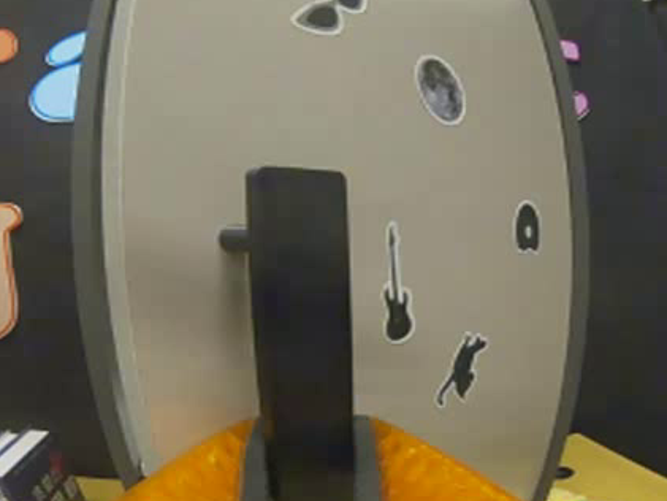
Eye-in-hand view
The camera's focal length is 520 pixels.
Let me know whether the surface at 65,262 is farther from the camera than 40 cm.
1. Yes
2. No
1. Yes
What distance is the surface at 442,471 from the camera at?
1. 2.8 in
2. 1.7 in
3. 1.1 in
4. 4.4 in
4. 4.4 in
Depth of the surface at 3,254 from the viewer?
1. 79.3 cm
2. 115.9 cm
1. 79.3 cm
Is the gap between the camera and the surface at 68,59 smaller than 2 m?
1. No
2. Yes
2. Yes
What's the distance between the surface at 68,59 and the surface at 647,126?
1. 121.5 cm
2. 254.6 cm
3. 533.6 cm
1. 121.5 cm
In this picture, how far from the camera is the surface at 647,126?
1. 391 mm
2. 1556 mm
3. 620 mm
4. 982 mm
4. 982 mm
